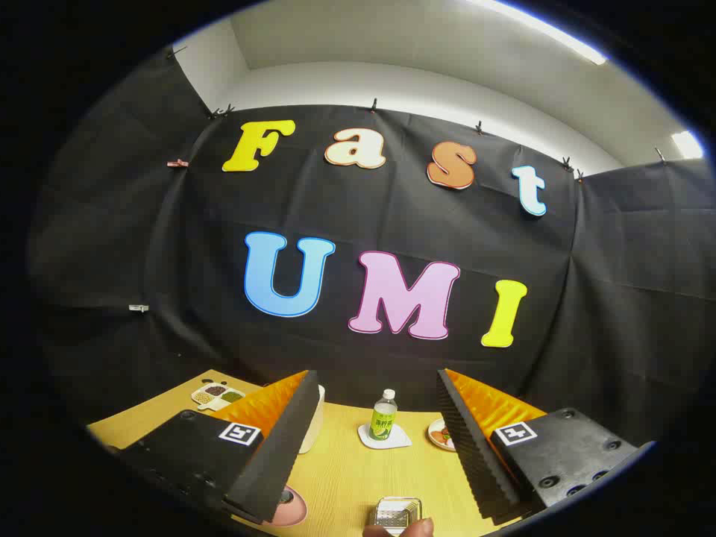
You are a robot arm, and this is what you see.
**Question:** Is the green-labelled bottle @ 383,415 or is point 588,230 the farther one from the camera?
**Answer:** I think point 588,230.

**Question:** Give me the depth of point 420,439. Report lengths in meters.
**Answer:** Depth: 0.519 meters.

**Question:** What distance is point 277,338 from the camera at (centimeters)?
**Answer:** 82.2 centimeters from the camera.

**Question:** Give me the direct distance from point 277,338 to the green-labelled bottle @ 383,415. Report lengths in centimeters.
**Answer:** That's roughly 49.3 centimeters.

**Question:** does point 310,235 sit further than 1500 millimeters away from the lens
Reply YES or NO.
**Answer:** NO

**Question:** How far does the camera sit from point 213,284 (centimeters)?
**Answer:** I'd say 84.5 centimeters.

